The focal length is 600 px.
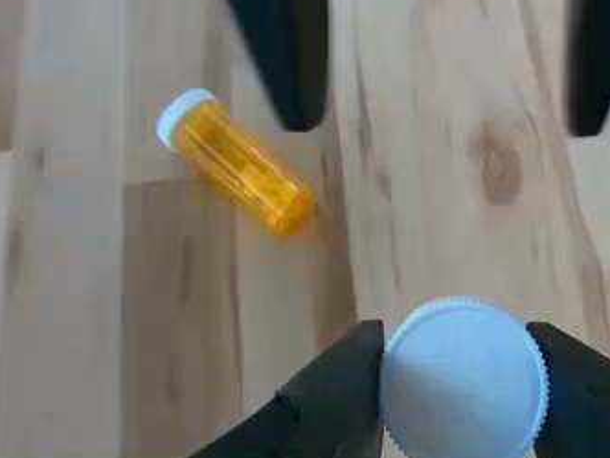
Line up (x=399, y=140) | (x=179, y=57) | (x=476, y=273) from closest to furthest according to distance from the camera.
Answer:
(x=476, y=273) → (x=399, y=140) → (x=179, y=57)

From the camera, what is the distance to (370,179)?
0.241 metres

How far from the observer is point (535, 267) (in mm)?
222

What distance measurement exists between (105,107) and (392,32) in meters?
0.125

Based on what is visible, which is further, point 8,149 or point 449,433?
point 8,149

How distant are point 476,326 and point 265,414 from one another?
1.42 inches

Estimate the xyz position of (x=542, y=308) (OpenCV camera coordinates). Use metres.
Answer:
(0.091, 0.030, 0.217)

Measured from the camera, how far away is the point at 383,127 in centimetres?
24.8

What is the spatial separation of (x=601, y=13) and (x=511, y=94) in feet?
0.585

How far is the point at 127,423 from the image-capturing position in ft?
0.722

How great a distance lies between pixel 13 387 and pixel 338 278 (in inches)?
4.76

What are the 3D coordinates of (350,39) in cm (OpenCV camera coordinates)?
(2.1, -8.3, 26.4)

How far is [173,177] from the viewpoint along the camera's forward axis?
0.250m

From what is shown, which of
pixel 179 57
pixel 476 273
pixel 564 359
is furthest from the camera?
pixel 179 57

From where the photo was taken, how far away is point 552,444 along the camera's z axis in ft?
0.274

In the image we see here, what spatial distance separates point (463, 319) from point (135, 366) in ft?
0.542

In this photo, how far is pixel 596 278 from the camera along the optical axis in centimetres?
21.8

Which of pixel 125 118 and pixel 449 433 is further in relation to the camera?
pixel 125 118

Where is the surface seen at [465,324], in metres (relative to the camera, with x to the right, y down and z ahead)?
(0.025, 0.015, 0.089)

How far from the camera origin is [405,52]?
0.850 ft

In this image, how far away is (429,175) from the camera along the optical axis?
0.239m
